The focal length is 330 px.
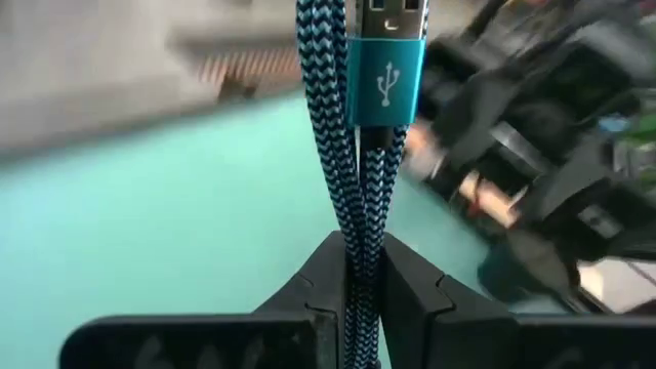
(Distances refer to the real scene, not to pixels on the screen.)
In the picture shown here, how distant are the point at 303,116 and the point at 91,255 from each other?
1.418 ft

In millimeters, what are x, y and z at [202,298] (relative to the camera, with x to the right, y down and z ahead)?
(-145, 125, 373)

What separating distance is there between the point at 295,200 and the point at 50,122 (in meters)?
0.345

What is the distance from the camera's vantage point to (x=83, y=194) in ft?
1.301

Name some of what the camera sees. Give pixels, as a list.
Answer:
- teal cable [358, 154]

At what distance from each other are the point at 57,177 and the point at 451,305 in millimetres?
489

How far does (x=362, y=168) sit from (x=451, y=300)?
37 millimetres

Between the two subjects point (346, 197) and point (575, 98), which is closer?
point (346, 197)

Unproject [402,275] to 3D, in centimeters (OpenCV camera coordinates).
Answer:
(1.6, 2.0, 7.5)

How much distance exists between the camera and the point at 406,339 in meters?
0.074

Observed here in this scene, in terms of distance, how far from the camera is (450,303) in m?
0.061

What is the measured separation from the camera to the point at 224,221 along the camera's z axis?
448 millimetres

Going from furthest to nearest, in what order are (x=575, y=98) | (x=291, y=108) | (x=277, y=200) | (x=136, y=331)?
(x=291, y=108) > (x=277, y=200) > (x=575, y=98) > (x=136, y=331)

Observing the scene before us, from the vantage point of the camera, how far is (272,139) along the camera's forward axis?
0.589m

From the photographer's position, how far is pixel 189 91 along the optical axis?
23.04 inches

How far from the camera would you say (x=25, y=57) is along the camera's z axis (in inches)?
19.23

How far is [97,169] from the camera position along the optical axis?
0.424 m

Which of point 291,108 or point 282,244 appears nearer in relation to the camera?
point 282,244
